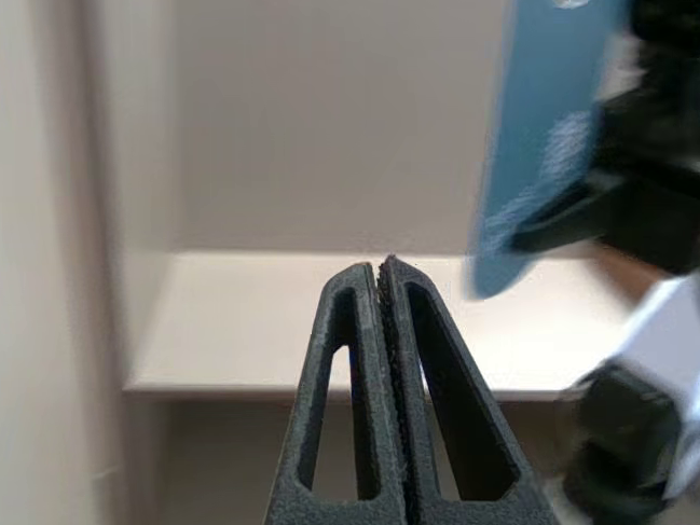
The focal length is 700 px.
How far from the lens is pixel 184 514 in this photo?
110.9 centimetres

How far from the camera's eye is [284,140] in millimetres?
1245

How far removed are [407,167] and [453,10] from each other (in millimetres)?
267

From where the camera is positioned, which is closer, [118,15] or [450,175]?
[118,15]

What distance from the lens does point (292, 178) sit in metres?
1.27

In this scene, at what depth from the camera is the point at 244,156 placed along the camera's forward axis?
49.22 inches

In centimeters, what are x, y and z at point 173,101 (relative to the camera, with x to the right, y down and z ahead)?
(-30.4, -27.3, 120.6)

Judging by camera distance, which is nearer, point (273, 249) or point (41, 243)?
point (41, 243)

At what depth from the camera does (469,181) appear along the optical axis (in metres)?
1.30

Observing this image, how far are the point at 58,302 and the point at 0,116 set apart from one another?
0.22 m

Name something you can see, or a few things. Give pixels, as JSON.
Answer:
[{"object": "sign", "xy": [538, 114]}]

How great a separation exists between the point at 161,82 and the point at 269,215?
29.9 centimetres

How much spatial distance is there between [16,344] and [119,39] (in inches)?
16.53

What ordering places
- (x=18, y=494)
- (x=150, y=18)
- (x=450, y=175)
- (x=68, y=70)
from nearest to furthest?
1. (x=18, y=494)
2. (x=68, y=70)
3. (x=150, y=18)
4. (x=450, y=175)

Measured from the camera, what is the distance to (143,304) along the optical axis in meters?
0.98

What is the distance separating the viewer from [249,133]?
1.24m

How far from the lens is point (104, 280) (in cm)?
82.5

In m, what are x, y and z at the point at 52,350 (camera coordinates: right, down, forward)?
(-0.301, 0.089, 0.688)
